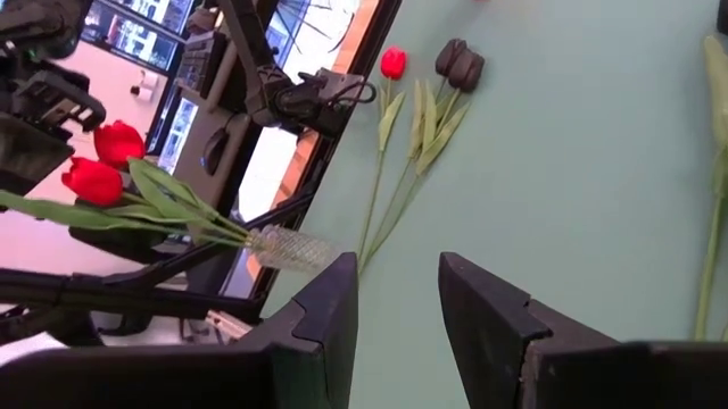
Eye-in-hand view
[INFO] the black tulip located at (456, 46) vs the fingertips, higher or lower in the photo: Higher.
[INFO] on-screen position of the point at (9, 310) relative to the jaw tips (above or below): Below.
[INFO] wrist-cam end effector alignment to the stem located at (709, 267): 204mm to the right / 63mm down.
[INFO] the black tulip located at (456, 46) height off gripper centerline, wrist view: 80mm up.
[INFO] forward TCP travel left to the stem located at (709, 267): 108mm.
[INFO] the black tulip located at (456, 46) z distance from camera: 434mm.
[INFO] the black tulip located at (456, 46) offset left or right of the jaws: 90mm to the right.
